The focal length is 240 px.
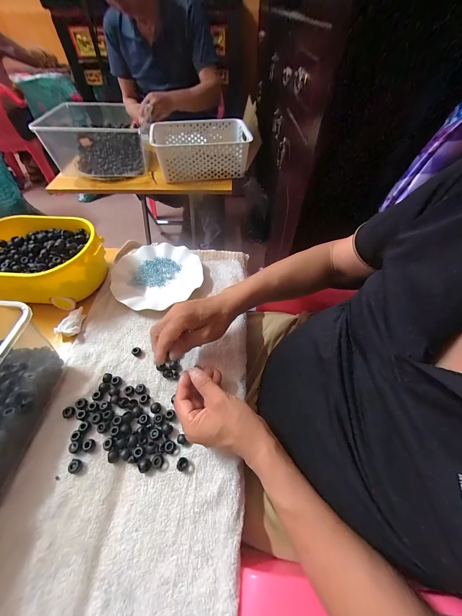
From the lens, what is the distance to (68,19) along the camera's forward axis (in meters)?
1.13

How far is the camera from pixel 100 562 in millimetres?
259

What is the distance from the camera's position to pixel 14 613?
0.24 metres

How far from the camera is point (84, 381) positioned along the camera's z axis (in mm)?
389

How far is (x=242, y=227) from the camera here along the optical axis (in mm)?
1212

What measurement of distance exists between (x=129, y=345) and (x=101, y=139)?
2.537 feet

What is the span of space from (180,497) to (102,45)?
1.81m

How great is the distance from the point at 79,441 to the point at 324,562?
0.32 metres

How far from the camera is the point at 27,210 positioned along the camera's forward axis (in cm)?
135.2

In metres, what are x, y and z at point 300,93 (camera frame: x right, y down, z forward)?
(0.171, -0.528, 0.579)

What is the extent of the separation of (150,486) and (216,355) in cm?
19.3

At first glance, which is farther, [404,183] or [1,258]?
[404,183]

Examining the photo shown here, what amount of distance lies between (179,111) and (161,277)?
3.299 feet

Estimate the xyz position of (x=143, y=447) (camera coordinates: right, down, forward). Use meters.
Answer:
(-0.117, 0.188, 0.317)

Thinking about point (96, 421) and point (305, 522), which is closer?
point (305, 522)

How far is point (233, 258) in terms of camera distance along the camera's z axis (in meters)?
0.55

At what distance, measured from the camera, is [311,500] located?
0.25 m

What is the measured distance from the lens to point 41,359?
350mm

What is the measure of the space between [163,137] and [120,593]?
42.40 inches

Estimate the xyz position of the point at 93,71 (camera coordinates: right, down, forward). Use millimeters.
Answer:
(-779, -1341, 1334)

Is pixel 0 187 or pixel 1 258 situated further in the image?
pixel 0 187

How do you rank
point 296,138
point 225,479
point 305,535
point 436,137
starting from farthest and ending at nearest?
point 296,138 > point 436,137 > point 225,479 > point 305,535

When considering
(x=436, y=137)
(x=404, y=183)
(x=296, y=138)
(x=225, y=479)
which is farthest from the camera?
(x=296, y=138)
